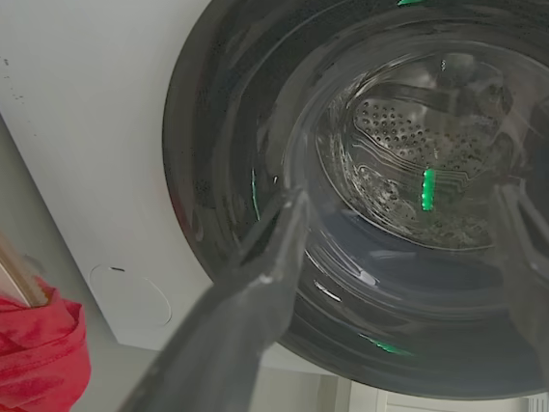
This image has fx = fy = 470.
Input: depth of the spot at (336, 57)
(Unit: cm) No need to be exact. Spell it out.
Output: Thirty-seven centimetres
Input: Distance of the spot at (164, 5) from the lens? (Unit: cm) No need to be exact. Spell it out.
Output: Forty-two centimetres
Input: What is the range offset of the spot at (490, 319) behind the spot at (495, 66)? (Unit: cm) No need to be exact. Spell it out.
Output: Twelve centimetres
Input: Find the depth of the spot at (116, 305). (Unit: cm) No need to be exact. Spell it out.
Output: Seventy centimetres
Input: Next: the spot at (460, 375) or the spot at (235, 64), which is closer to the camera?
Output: The spot at (235, 64)
